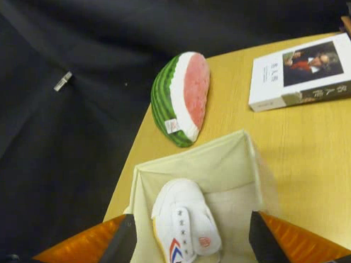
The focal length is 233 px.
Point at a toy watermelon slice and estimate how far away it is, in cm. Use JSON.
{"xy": [180, 98], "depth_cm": 54.8}
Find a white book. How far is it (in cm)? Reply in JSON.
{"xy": [304, 72], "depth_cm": 46.1}
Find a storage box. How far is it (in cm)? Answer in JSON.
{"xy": [222, 160], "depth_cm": 34.0}
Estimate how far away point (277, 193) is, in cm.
39.6
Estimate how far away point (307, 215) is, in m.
0.340
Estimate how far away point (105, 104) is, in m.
1.051
